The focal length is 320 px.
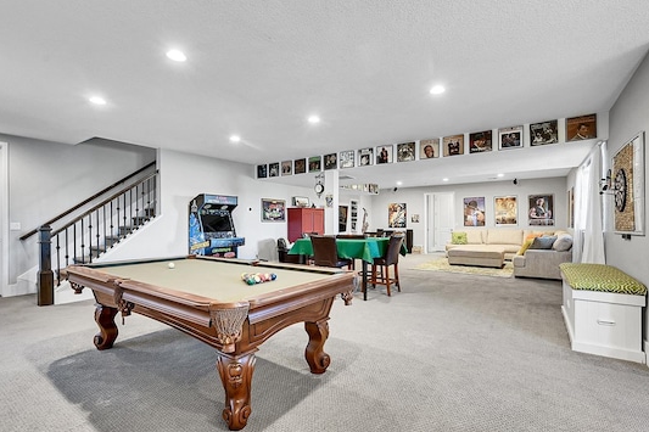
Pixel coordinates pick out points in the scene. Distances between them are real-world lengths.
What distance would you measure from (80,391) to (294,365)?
56.6 inches

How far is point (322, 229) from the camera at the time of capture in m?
8.71

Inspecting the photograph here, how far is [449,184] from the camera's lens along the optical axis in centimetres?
1052

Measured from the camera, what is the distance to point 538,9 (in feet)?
6.47

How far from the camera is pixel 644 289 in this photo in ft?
7.98

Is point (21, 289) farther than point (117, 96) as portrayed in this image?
Yes

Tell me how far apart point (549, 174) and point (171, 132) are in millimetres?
8837

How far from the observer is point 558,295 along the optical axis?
484 cm

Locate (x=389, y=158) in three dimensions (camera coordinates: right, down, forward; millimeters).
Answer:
(1161, -1025, 5704)

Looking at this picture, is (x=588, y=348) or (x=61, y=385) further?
(x=588, y=348)

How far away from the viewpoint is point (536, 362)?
8.23ft

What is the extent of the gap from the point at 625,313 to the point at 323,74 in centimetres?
322

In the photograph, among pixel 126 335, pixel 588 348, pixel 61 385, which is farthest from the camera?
pixel 126 335

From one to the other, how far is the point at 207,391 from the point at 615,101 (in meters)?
4.90

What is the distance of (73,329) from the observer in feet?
11.1

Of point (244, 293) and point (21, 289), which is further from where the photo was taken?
point (21, 289)

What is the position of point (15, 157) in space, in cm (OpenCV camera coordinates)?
(-486, -91, 502)

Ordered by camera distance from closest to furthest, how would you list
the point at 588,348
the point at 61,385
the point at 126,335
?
the point at 61,385
the point at 588,348
the point at 126,335

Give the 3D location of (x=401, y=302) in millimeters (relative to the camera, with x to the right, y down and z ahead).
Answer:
(1084, 1223, 4441)

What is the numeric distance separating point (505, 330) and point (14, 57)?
508 centimetres

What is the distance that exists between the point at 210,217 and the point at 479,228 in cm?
815

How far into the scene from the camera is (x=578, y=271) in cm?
312

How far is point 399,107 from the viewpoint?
3.73 metres
